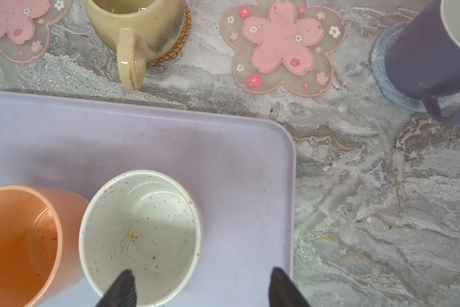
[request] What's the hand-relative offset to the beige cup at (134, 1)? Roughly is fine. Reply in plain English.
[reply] To get to the beige cup at (134, 1): 8 cm left, 8 cm up and 27 cm forward.
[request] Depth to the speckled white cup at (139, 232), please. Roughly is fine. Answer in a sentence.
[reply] The speckled white cup at (139, 232) sits about 27 cm away.
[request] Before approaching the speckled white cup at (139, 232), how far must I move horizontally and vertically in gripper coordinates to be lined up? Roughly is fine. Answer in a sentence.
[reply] To line the gripper up with the speckled white cup at (139, 232) in its own frame, it should move 6 cm left and 12 cm down.
